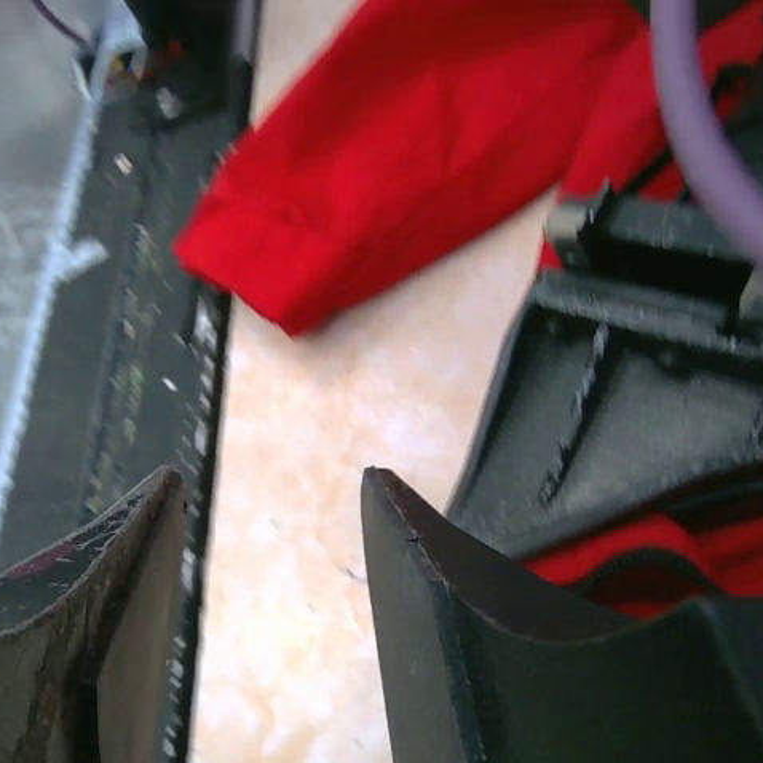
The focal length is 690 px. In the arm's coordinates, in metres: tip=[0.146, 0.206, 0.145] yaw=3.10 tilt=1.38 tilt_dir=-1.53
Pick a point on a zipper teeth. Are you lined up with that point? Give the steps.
Zipper teeth: at (663, 559)
Spot straight below the gripper: (416, 602)
Offset right in the image ≈ 0.076 m
Offset up in the image ≈ -0.014 m (as if seen from straight overhead; perspective puts the point's pixel above the landing spot)
Image right, in the arm's axes = (cos(yaw), sin(yaw)) = (cos(3.10), sin(3.10)) = (-0.999, 0.042)
Image up, in the arm's axes = (-sin(yaw), cos(yaw)) = (-0.042, -0.999)
Move = offset right × image right + offset up × image up = 0.076 × (-0.999, 0.042) + (-0.014) × (-0.042, -0.999) = (-0.075, 0.017) m
New position = tip + move = (0.146, 0.206) + (-0.075, 0.017) = (0.071, 0.223) m
Length of the move = √((-0.075)² + 0.017²) = 0.077 m
Lined up (within 0.02 m)? 0.077 ≥ 0.02, so no
